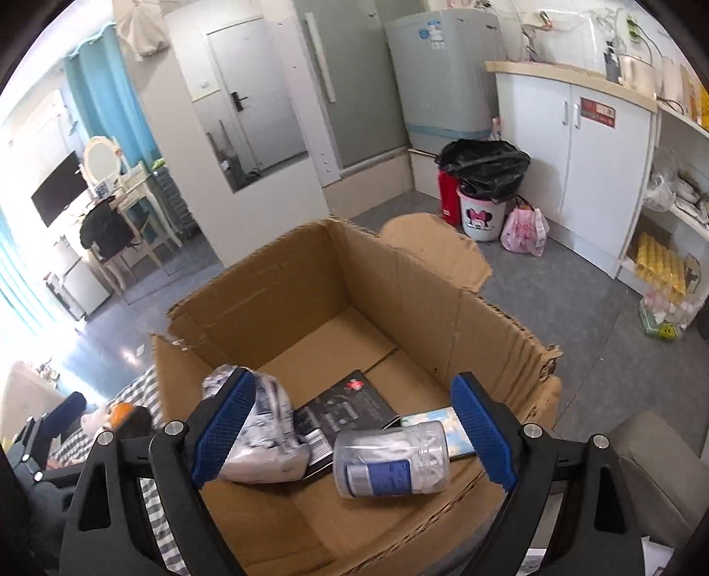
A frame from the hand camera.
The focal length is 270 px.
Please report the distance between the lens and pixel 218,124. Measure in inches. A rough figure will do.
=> 91 inches
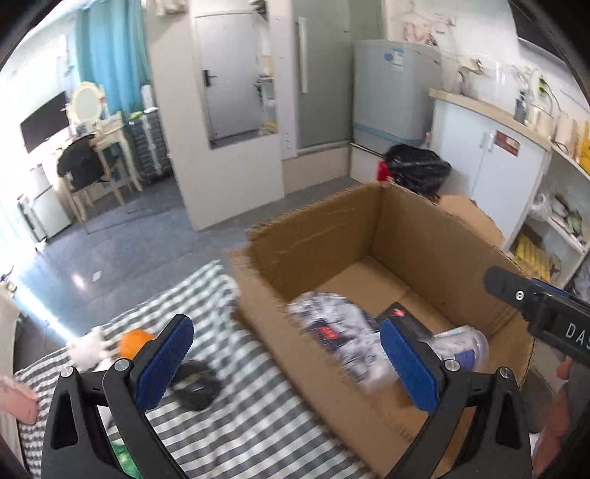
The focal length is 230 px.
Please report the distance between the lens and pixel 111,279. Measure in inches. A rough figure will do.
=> 41 inches
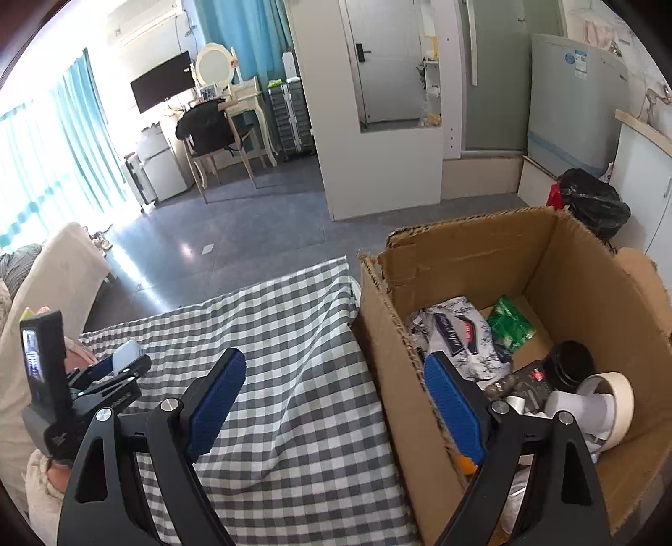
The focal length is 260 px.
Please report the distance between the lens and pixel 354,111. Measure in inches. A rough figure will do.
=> 36 inches
